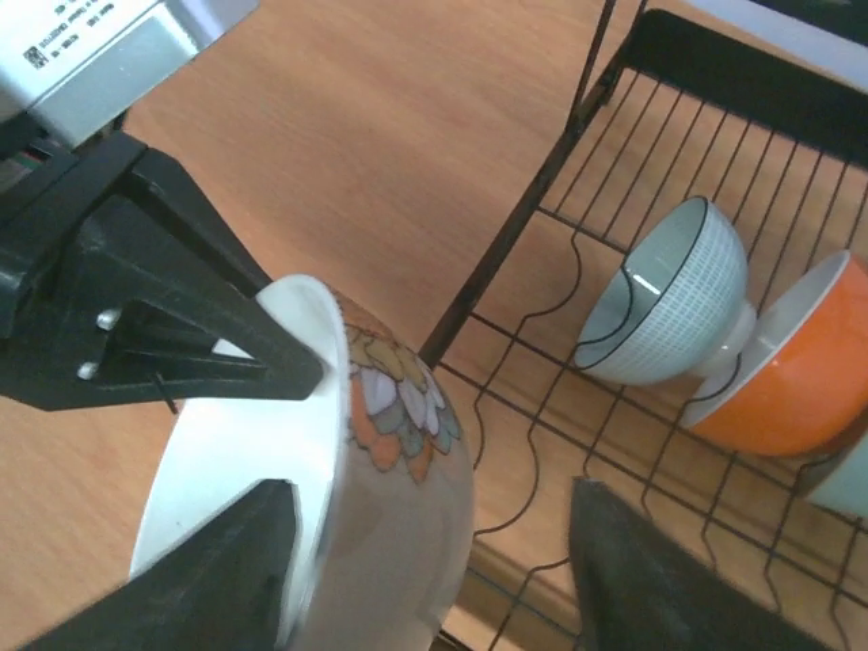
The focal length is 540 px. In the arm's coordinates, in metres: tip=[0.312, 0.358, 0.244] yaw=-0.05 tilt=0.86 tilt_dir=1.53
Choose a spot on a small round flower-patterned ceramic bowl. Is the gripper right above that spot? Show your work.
Small round flower-patterned ceramic bowl: at (387, 448)
Going straight down, the gripper lands at: (434, 515)
Gap right in the picture ≈ -0.009 m
Gap up in the picture ≈ 0.011 m
Picture right, in the arm's axes = (cos(yaw), sin(yaw)) = (cos(-0.05), sin(-0.05)) = (0.999, -0.050)
Picture up, in the arm's axes = (-sin(yaw), cos(yaw)) = (0.050, 0.999)
Move = gap right × picture right + gap up × picture up = -0.009 × (0.999, -0.050) + 0.011 × (0.050, 0.999) = (-0.008, 0.011) m
New position = tip + move = (0.312, 0.358) + (-0.008, 0.011) = (0.304, 0.369) m
Distance to move = √((-0.008)² + 0.011²) = 0.014 m
Lined up (within 0.02 m)? 0.014 < 0.02, so yes
